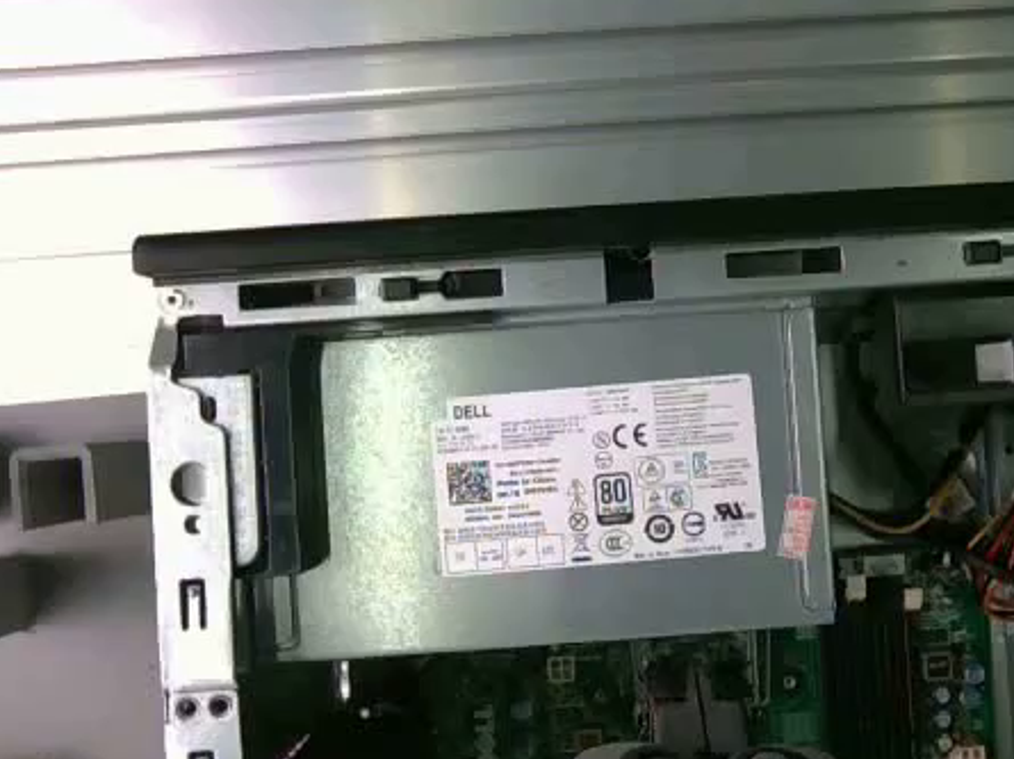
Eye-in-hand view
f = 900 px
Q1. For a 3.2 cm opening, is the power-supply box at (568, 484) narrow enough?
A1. No.

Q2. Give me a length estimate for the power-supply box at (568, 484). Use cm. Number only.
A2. 11.9

